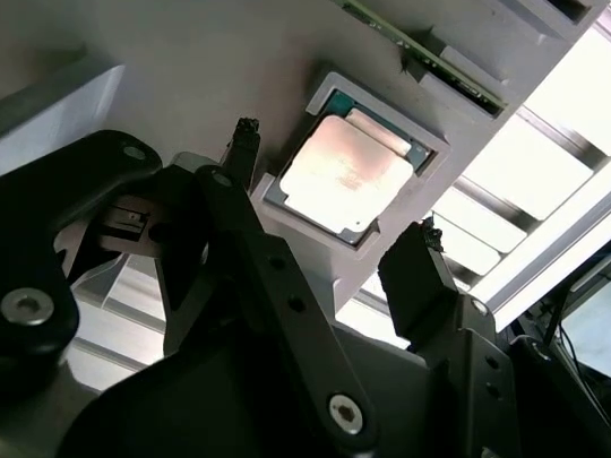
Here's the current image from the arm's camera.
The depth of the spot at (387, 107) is 16.9cm.
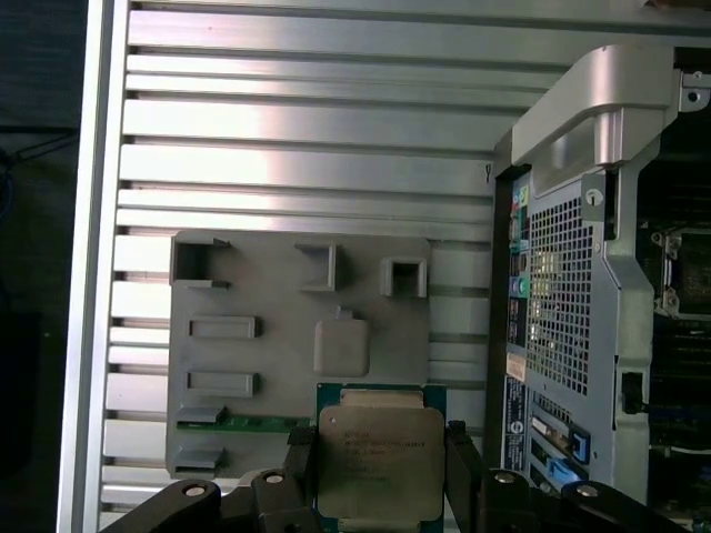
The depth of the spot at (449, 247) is 38.1cm.
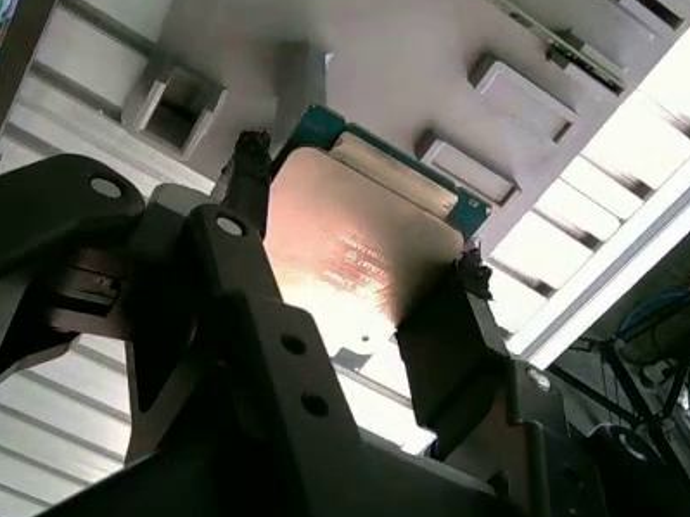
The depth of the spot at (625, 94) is 35.4cm.
